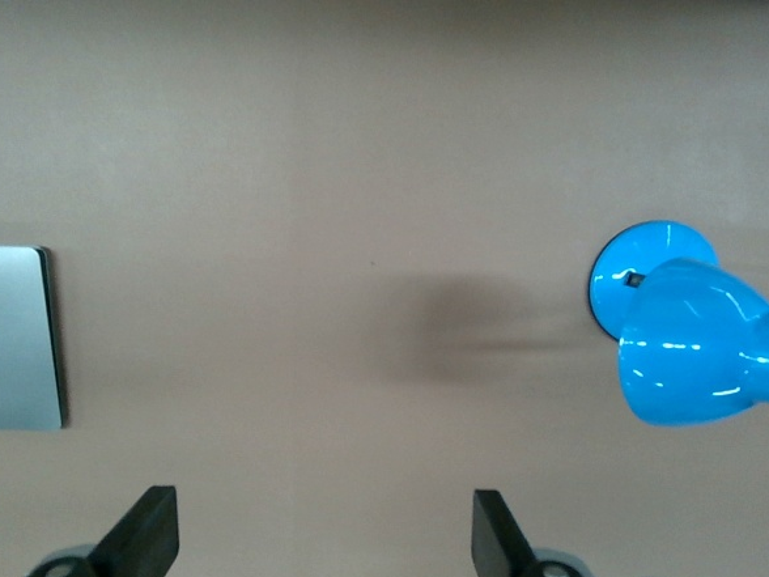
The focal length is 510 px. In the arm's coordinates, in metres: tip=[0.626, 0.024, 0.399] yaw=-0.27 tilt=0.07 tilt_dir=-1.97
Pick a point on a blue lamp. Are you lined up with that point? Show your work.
Blue lamp: pixel (695, 332)
Going straight down, the gripper lands at: (352, 303)
Gap right in the picture ≈ 0.219 m
Gap up in the picture ≈ 0.018 m, after correcting for the viewing angle (in raw pixels, the point is below the landing spot)
Picture right, in the arm's axes = (cos(yaw), sin(yaw)) = (cos(-0.27), sin(-0.27)) = (0.964, -0.267)
Picture up, in the arm's axes = (-sin(yaw), cos(yaw)) = (0.267, 0.964)
Move = gap right × picture right + gap up × picture up = 0.219 × (0.964, -0.267) + 0.018 × (0.267, 0.964) = (0.216, -0.041) m
New position = tip + move = (0.626, 0.024) + (0.216, -0.041) = (0.842, -0.017) m
Distance to move = √(0.216² + (-0.041)²) = 0.220 m
Lined up (within 0.02 m)? 0.220 ≥ 0.02, so no
